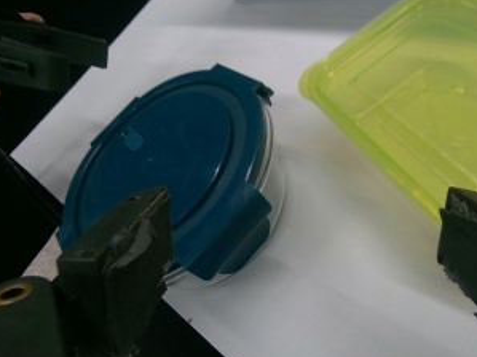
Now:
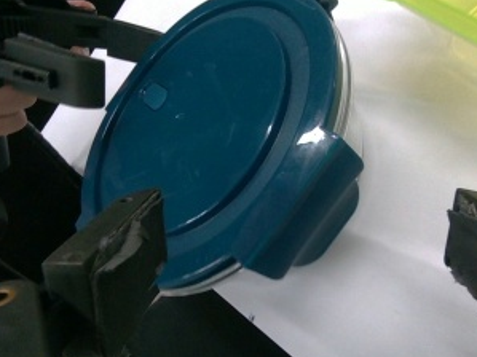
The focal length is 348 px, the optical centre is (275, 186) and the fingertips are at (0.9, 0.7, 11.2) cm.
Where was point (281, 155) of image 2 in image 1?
[222, 191]
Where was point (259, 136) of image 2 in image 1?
[207, 179]
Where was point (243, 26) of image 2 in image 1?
[205, 99]
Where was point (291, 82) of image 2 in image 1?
[233, 144]
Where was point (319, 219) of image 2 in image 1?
[238, 239]
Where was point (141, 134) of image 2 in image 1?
[117, 167]
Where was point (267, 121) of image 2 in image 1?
[214, 169]
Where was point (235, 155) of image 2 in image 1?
[188, 190]
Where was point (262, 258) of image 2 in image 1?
[198, 262]
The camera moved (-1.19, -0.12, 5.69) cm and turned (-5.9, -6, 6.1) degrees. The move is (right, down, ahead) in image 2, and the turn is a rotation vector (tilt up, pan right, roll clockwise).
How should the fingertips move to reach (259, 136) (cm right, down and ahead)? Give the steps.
Match in image 1: (207, 179)
Lens distortion: small
Without the rotation = (207, 179) rotated by (5.9, 6, -6.1) degrees = (242, 149)
Disparity in x = 242 - 259 = -17 px
Pixels from centre = 242 - 275 = -33 px
Depth = (focal length × move right - pixels from centre × move ahead) / disparity = (348 × (-1.19) - (-33) × 5.69) / (-17) = (-414.12 - (-187.77)) / (-17) = -226.35 / (-17) = 13.3 cm
Right of the camera = (x - centre x) × depth / focal length = (259 - 275) × 13.3 / 348 = -0.6 cm
Down from the camera = (y - centre y) × depth / focal length = (136 - 186) × 13.3 / 348 = -1.9 cm
Offset = (right, down, depth) - fingertips = (-0.6, -1.9, 13.3) - (0.9, 0.7, 11.2) = (-1.5, -2.6, 2.1) cm
Between the fingers? no
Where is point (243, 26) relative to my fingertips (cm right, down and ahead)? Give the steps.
Match in image 1: (205, 99)
Lens distortion: small
Without the rotation = (205, 99) rotated by (5.9, 6, -6.1) degrees = (230, 68)
Disparity in y = 68 - 26 = 42 px
Pixels from centre = 68 - 186 = -118 px
Depth = (focal length × move down - pixels from centre × move ahead) / disparity = (348 × (-0.12) - (-118) × 5.69) / 42 = (-41.76 - (-671.42)) / 42 = 629.66 / 42 = 15.0 cm
Right of the camera = (x - centre x) × depth / focal length = (243 - 275) × 15.0 / 348 = -1.4 cm
Down from the camera = (y - centre y) × depth / focal length = (26 - 186) × 15.0 / 348 = -6.9 cm
Offset = (right, down, depth) - fingertips = (-1.4, -6.9, 15.0) - (0.9, 0.7, 11.2) = (-2.3, -7.6, 3.8) cm
Between the fingers? no
